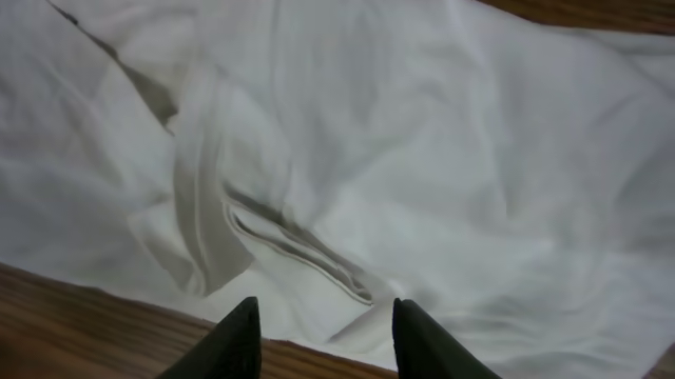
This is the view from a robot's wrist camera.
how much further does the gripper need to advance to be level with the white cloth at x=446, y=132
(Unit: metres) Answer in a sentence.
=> Moving straight along its axis, the tool tip reaches the level of the white cloth at x=446, y=132 after 0.067 metres.
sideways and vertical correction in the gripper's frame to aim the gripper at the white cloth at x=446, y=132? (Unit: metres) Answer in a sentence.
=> To line the gripper up with the white cloth at x=446, y=132 in its own frame, it should move 0.046 metres right and 0.034 metres up.
